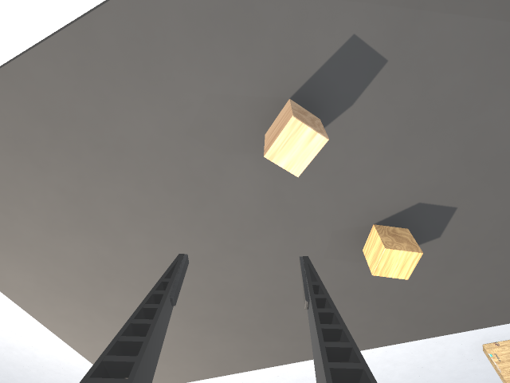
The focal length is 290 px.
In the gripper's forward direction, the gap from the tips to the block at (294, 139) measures 104 millimeters.
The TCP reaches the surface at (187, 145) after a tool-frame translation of 67 millimeters to the left, 0 millimeters up and 159 millimeters forward.
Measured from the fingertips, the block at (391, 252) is 209 millimeters away.
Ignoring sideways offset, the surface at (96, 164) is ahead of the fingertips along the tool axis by 161 millimeters.
